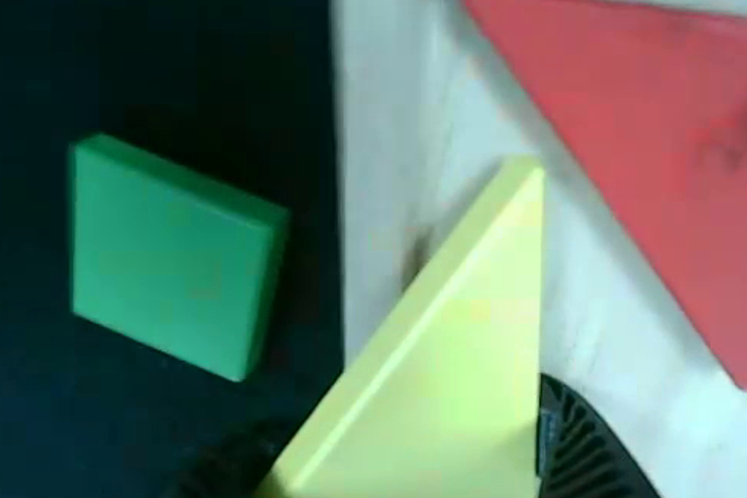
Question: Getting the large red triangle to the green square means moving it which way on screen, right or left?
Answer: left

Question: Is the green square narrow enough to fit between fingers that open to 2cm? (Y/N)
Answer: N.

